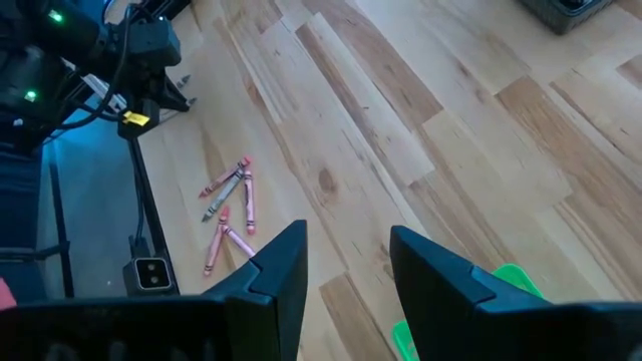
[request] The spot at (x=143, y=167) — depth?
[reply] Approximately 51.9 cm.
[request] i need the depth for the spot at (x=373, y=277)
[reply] Maybe 33.7 cm.
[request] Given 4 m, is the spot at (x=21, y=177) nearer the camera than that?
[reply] yes
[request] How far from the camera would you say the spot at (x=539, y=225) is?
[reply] That's 29.0 cm.
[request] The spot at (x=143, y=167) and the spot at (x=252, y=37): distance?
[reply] Roughly 26.8 cm.
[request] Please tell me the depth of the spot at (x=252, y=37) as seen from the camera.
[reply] About 49.2 cm.
